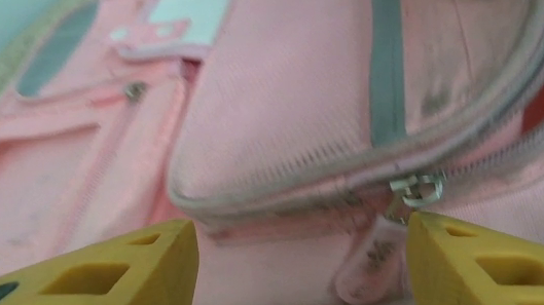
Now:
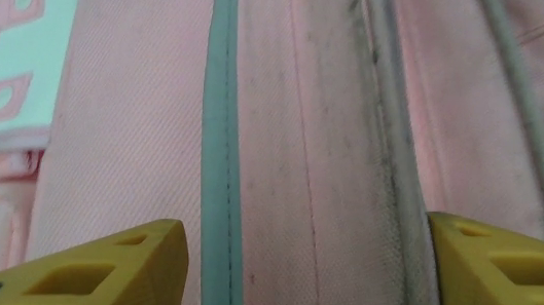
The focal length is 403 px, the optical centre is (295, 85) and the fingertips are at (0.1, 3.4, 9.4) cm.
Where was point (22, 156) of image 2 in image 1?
[181, 62]
